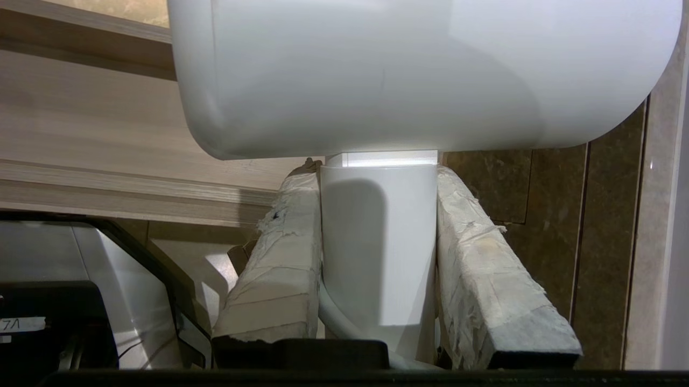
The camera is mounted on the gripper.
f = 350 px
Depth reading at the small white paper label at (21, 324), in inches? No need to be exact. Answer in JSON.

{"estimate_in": 20}

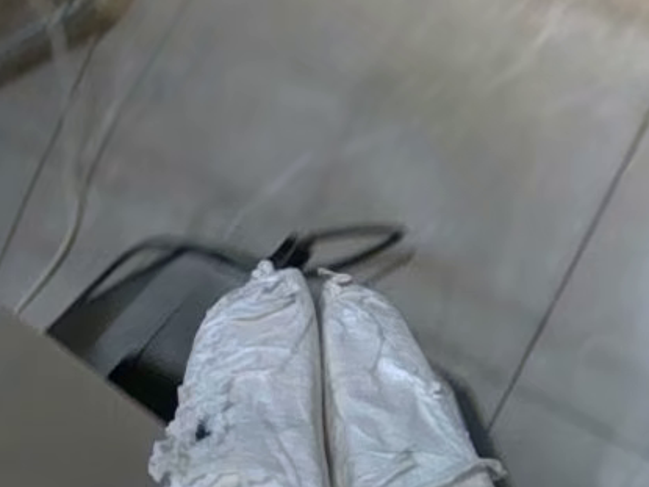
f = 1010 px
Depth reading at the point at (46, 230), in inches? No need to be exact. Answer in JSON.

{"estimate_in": 45}

